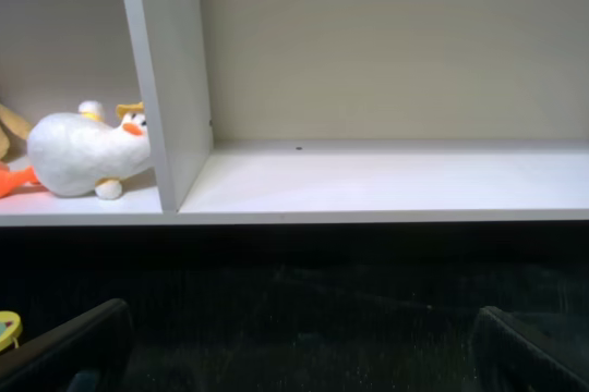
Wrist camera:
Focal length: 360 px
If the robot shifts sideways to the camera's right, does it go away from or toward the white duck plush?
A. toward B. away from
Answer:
B
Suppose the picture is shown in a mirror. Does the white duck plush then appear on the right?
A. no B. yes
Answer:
B
